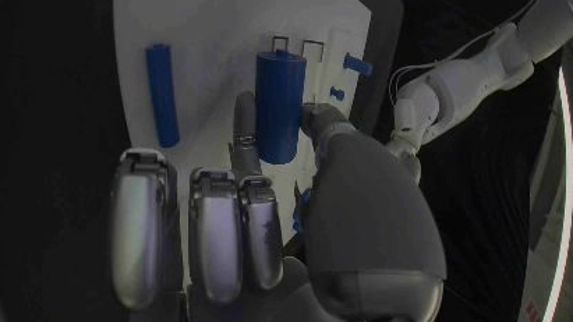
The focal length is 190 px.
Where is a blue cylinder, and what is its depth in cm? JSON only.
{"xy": [158, 57], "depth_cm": 8.5}
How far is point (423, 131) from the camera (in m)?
0.308
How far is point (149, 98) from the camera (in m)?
0.100
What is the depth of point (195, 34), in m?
0.108
